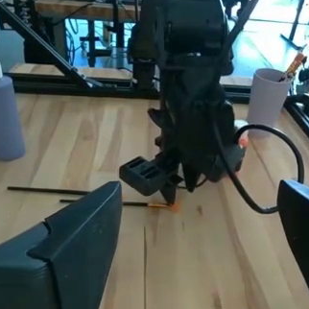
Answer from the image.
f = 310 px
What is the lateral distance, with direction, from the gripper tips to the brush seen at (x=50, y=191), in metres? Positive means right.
-0.205
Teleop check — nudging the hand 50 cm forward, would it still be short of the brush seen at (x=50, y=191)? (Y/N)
N.
